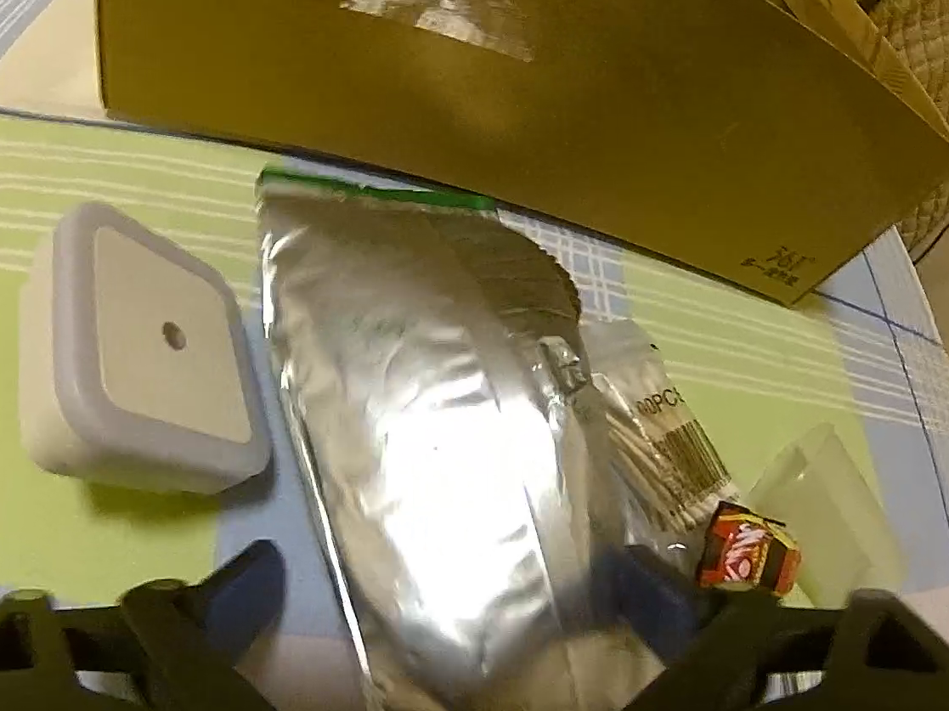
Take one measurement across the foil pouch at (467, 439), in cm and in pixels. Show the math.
Actual size: about 7.4 cm
Endpoints: (305, 476), (602, 410)
Size in pixels = sqrt((602 - 305)^2 + (476 - 410)^2) = 304 px
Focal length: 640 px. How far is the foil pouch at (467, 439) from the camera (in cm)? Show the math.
Distance = focal length * actual size / size in pixels = 640 * 7.4 / 304 = 15.6 cm
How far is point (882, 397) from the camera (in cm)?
30.1
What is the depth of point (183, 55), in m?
0.18
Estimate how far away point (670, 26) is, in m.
0.17
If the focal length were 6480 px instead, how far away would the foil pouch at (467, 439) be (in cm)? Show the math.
Distance = focal length * actual size / size in pixels = 6480 * 7.4 / 304 = 157.7 cm
